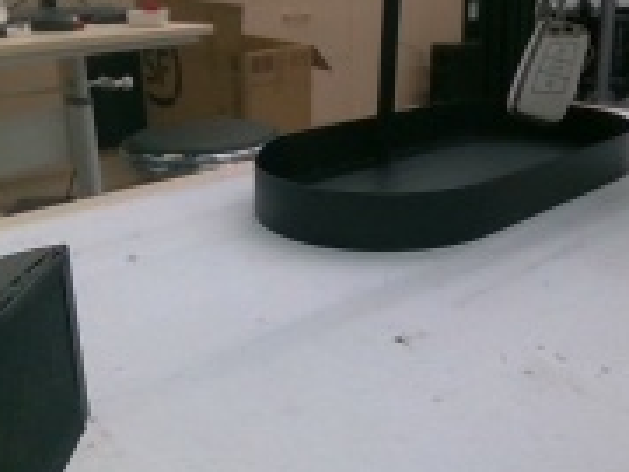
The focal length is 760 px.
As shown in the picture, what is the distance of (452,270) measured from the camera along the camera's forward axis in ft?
1.154

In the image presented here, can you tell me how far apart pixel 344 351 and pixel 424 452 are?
68mm

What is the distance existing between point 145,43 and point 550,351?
155.7 cm

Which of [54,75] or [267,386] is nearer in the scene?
[267,386]

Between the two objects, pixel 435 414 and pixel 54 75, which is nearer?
pixel 435 414

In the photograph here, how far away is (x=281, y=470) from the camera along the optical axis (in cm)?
21.8

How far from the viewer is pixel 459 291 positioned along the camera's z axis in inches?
12.95

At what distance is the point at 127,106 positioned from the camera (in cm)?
242.9

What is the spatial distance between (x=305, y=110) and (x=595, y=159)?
2008 mm

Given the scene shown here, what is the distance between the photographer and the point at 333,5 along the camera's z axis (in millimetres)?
2997

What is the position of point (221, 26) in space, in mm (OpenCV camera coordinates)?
(-263, -607, 2224)

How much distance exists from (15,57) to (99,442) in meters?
1.375

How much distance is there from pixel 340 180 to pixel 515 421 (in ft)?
0.913

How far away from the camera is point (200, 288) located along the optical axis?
345 millimetres

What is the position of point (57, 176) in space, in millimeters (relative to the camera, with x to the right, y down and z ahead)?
(-740, -172, 2261)

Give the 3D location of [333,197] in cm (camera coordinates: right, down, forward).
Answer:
(1.0, -1.9, 37.5)

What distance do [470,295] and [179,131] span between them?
1.314m

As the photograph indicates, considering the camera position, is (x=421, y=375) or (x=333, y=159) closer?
(x=421, y=375)

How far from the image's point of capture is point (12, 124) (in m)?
1.937

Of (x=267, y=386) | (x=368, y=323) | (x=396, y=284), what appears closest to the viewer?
(x=267, y=386)

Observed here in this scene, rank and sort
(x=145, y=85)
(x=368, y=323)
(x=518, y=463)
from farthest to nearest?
(x=145, y=85) > (x=368, y=323) > (x=518, y=463)

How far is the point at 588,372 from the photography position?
261mm

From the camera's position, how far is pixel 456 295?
32.6cm
